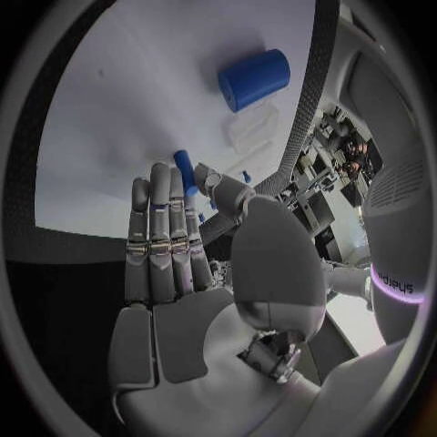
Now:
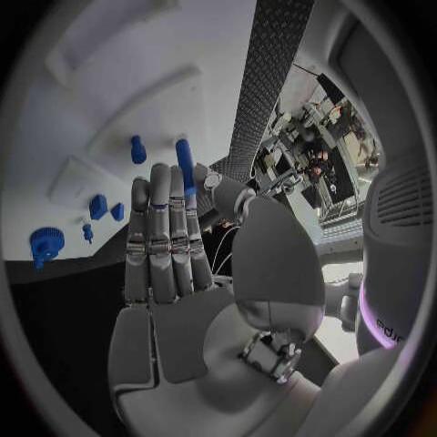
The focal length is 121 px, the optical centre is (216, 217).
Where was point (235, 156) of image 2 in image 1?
[281, 169]
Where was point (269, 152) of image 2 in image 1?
[305, 153]
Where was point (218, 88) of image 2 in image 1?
[278, 143]
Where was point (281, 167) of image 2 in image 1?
[318, 167]
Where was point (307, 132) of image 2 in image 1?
[340, 127]
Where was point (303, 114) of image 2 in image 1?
[334, 108]
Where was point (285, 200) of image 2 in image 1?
[322, 200]
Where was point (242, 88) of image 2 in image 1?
[288, 137]
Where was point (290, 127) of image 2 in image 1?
[324, 124]
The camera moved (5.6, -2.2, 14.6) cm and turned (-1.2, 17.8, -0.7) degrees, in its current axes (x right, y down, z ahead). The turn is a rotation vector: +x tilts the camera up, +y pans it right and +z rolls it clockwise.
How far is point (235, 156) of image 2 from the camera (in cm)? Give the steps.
In image 1: (281, 169)
Lens distortion: too large to triangulate
Depth ~ 26.9 cm
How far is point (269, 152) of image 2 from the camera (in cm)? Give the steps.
In image 1: (305, 153)
Lens distortion: too large to triangulate
Depth ~ 126.6 cm
